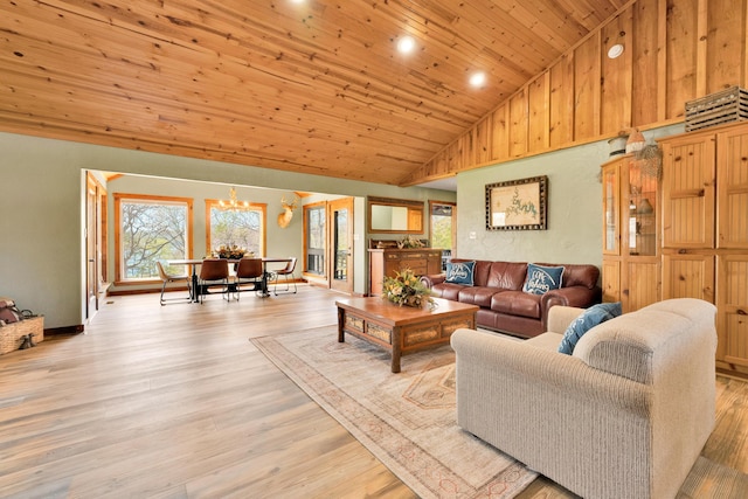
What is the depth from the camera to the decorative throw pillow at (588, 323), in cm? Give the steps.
Opposite edges: (558, 351), (619, 302)
Real span across the line of sight ≈ 39.5 cm
Span in pixels = √((619 - 558)² + (351 - 302)²) = 78 px
Focal length ≈ 330 px
Distance = focal length · real span / span in pixels = 330 · 39.5 / 78 = 167.1 cm
